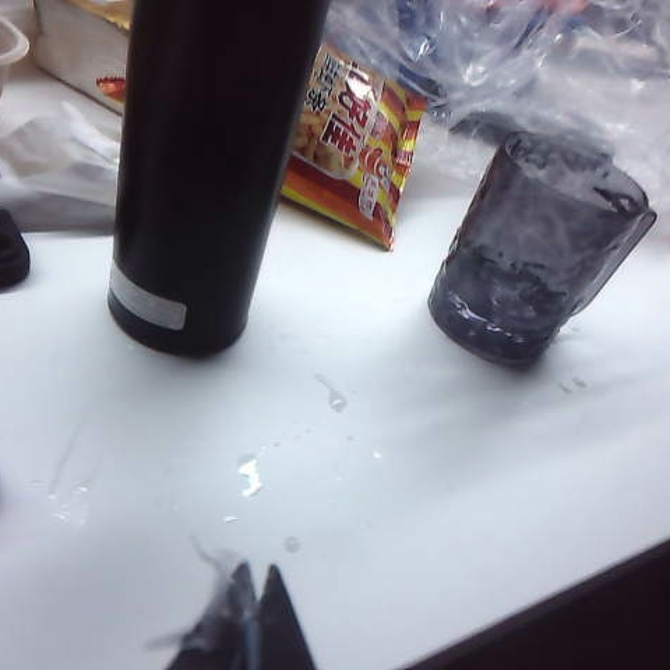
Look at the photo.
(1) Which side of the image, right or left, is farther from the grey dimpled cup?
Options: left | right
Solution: left
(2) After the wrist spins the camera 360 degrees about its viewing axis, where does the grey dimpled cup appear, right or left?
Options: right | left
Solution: right
